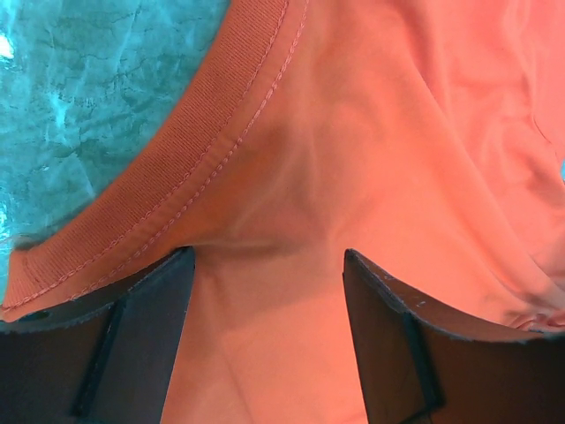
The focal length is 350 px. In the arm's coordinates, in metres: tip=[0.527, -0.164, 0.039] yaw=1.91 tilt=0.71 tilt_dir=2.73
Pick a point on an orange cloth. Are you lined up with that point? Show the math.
Orange cloth: at (391, 130)
Where the gripper would land if lowered vertically: (256, 245)
Offset right in the picture ≈ 0.083 m
Offset up in the picture ≈ 0.045 m
Picture right, in the arm's axes = (cos(yaw), sin(yaw)) = (cos(1.91), sin(1.91)) = (-0.333, 0.943)
Picture up, in the arm's axes = (-sin(yaw), cos(yaw)) = (-0.943, -0.333)
Move = offset right × picture right + offset up × picture up = 0.083 × (-0.333, 0.943) + 0.045 × (-0.943, -0.333) = (-0.070, 0.063) m
Goal = tip + move = (0.527, -0.164) + (-0.070, 0.063) = (0.457, -0.101) m
Length of the move = √((-0.070)² + 0.063²) = 0.094 m
Lined up (within 0.02 m)? 0.094 ≥ 0.02, so no
